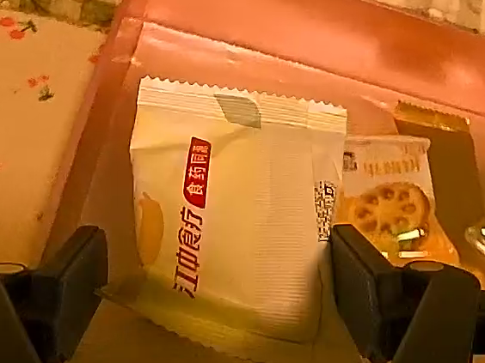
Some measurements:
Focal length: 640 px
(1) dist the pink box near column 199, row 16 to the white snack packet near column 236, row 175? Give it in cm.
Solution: approx 14.7 cm
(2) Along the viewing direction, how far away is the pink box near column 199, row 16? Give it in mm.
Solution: 298 mm.
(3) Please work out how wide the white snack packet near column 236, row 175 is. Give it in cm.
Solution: I'd estimate 4.8 cm.
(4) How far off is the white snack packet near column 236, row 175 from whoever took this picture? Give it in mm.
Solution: Estimated at 163 mm.
